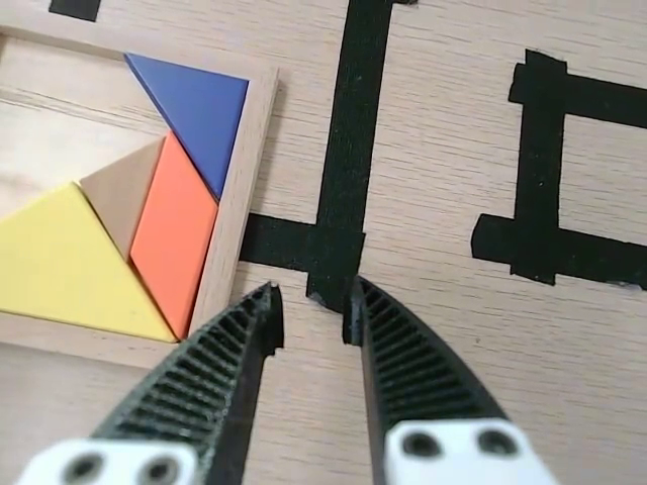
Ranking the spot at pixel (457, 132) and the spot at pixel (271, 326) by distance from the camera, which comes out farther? The spot at pixel (457, 132)
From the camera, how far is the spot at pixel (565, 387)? 6.9 inches
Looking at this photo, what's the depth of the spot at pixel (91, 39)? 6.9 inches
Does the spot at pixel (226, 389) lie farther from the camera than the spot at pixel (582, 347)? No
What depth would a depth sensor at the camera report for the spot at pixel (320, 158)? 7.2 inches
